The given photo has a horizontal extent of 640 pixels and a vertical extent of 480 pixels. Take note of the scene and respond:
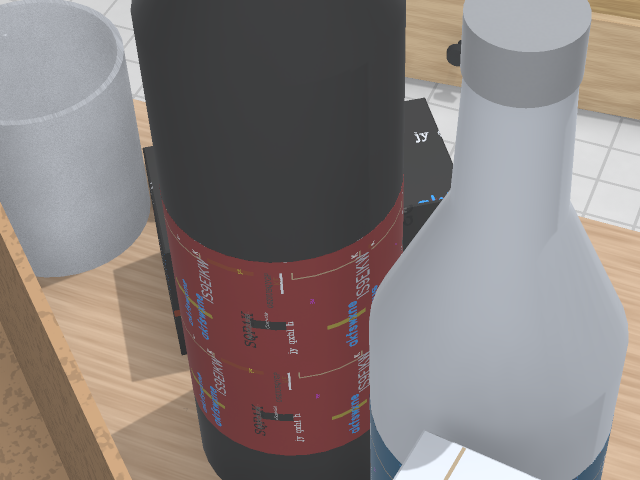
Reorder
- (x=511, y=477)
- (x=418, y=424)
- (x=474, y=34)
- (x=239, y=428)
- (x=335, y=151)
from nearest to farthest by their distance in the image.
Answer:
(x=474, y=34) < (x=511, y=477) < (x=418, y=424) < (x=335, y=151) < (x=239, y=428)

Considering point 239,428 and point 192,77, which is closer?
point 192,77

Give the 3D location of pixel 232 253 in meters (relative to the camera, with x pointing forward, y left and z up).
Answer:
(0.474, 0.030, -0.005)

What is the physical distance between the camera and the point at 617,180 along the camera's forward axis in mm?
1568

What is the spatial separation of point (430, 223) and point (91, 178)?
0.960 ft

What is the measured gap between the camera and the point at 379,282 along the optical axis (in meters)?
0.506

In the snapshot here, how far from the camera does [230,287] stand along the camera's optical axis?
19.21 inches

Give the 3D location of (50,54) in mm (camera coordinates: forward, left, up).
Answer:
(689, 133, 92)

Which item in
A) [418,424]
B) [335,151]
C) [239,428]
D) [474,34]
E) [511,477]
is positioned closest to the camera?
[474,34]

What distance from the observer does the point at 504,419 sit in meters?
0.385

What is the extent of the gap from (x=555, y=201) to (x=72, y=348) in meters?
0.346

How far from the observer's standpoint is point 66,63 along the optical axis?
0.693 meters

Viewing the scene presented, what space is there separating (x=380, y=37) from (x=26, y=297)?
0.475 ft

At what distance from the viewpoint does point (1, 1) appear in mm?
1831

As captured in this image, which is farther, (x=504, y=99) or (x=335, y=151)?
(x=335, y=151)

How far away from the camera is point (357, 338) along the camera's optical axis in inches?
20.32

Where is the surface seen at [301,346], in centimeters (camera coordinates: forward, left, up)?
(50.7, 0.7, -3.9)

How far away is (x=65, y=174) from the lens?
2.081 ft

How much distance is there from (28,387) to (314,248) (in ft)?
0.710

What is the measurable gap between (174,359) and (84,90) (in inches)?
6.00

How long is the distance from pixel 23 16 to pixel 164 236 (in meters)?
0.149

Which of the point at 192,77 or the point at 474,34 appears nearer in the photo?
the point at 474,34

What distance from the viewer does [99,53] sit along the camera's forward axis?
0.676m
